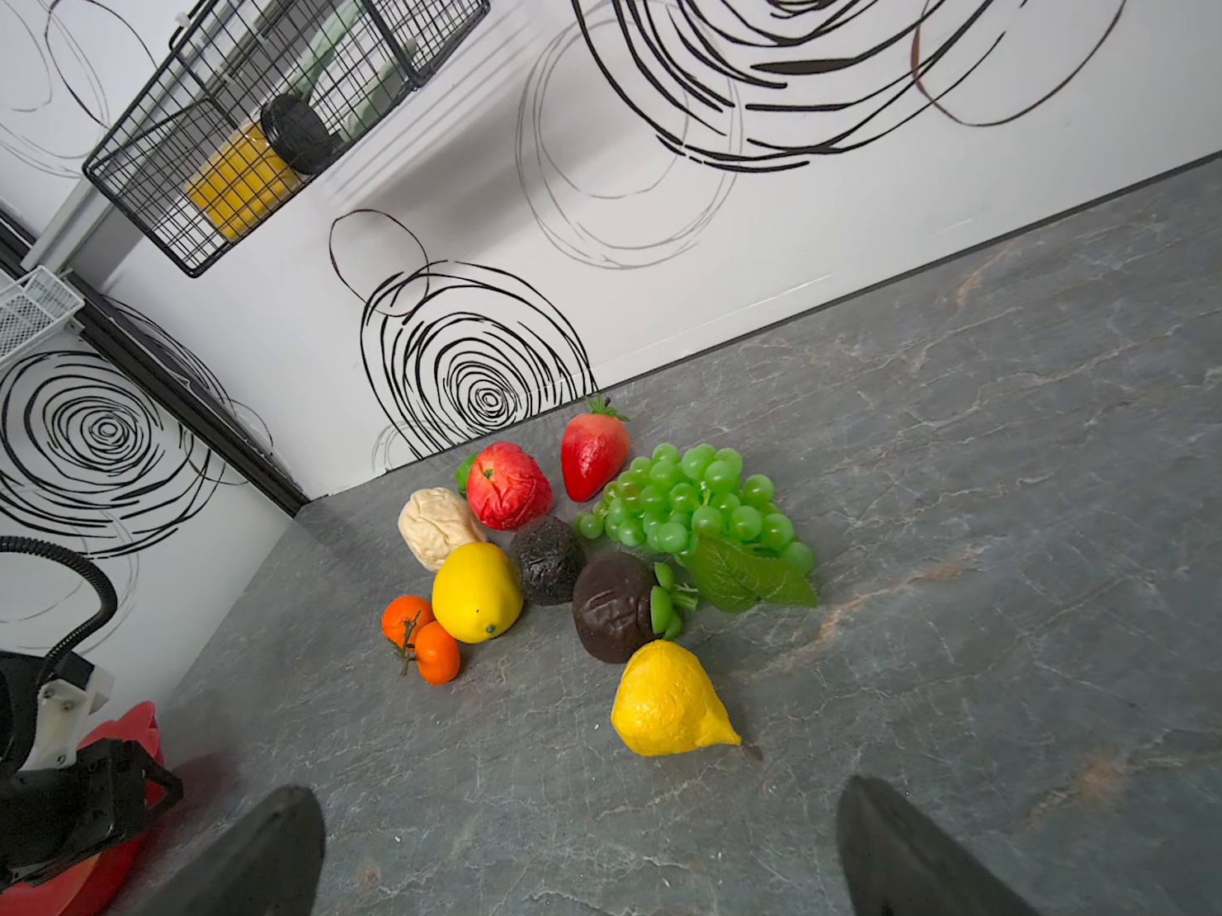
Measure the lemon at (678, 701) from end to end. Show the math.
Real size ≈ 5.1 cm
Endpoints: (619, 734), (711, 684)
Size in pixels = √((711 − 619)² + (734 − 684)²) = 105 px
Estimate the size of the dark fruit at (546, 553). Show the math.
Real size ≈ 5.7 cm
Endpoints: (534, 521), (564, 602)
Size in pixels = √((564 − 534)² + (602 − 521)²) = 86 px
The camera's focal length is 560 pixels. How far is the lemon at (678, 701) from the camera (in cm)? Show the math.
Distance from the camera = focal length × real size ÷ size in pixels = 560 × 5.1 ÷ 105 = 27.2 cm
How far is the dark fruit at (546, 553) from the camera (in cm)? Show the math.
Distance from the camera = focal length × real size ÷ size in pixels = 560 × 5.7 ÷ 86 = 37.1 cm
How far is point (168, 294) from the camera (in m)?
0.739
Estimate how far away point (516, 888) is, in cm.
29.3
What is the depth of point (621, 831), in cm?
28.3
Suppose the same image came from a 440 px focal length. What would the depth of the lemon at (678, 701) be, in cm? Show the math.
Distance from the camera = focal length × real size ÷ size in pixels = 440 × 5.1 ÷ 105 = 21.4 cm
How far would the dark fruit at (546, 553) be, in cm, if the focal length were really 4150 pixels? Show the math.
Distance from the camera = focal length × real size ÷ size in pixels = 4150 × 5.7 ÷ 86 = 275.1 cm
